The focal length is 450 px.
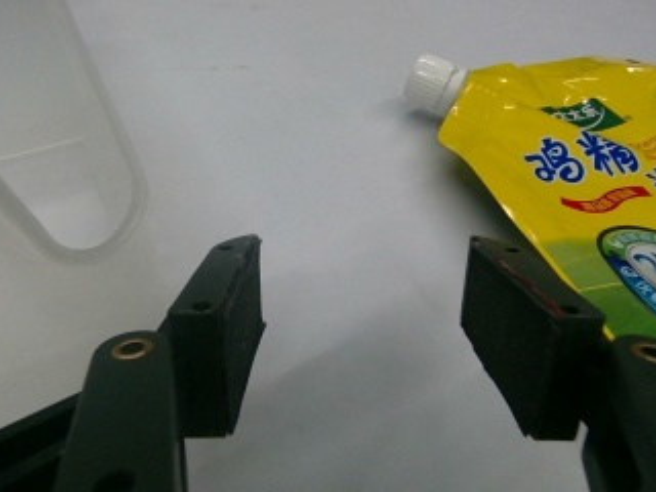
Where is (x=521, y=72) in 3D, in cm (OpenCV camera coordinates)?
(8.9, -7.9, 20.4)

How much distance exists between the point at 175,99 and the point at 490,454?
0.18 meters

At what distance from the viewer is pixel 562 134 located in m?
0.17

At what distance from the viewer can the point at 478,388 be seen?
0.12m

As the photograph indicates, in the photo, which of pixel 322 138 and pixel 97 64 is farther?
pixel 97 64

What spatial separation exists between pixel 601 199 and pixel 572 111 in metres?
0.06

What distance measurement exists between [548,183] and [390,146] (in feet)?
0.20

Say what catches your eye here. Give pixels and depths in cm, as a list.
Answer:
- pouch (624, 193): 15.5 cm

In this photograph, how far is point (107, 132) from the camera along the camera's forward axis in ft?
0.60

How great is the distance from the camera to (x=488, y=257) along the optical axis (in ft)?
0.29

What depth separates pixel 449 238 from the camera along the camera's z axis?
152 millimetres

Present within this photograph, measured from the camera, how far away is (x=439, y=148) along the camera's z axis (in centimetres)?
18.3

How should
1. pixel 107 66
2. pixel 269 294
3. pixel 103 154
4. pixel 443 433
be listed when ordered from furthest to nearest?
1. pixel 107 66
2. pixel 103 154
3. pixel 269 294
4. pixel 443 433

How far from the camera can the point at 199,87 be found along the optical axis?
206mm

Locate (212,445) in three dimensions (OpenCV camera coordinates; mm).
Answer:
(-28, 49, 108)

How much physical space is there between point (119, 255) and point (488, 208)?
5.08 inches

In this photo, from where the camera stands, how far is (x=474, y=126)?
16.9 centimetres

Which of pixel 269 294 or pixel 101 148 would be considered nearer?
pixel 269 294
